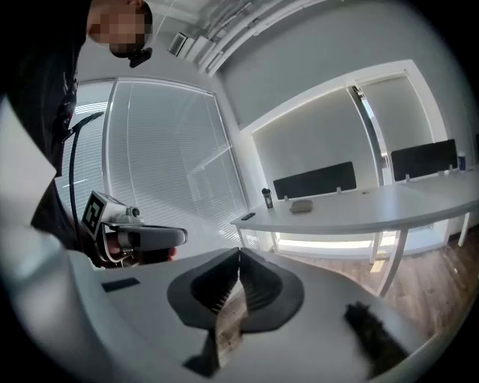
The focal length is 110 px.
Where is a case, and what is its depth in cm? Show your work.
Position in the image: (302, 205)
Endpoints: (290, 206), (312, 206)
Size in the image = 312 - 290 = 22 px
Physical size ~ 16.1 cm
Distance from the camera = focal length * physical size / size in the image = 110 * 16.1 / 22 = 80.5 cm
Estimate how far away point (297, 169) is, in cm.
125.5
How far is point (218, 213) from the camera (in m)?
1.068
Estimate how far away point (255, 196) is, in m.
1.450
